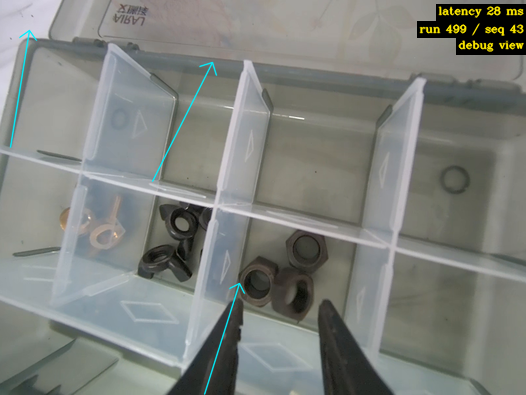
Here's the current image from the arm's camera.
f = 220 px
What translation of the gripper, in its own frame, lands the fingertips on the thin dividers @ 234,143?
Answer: Using the gripper's own axes, the move from the fingertips to the thin dividers @ 234,143 is 1.9 centimeters left, 5.9 centimeters up and 3.6 centimeters forward.
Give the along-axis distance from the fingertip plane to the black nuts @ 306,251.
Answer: The approach-axis offset between the TCP and the black nuts @ 306,251 is 4.3 centimeters.
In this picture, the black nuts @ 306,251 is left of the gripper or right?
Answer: To line up with the black nuts @ 306,251, the gripper must shift right.
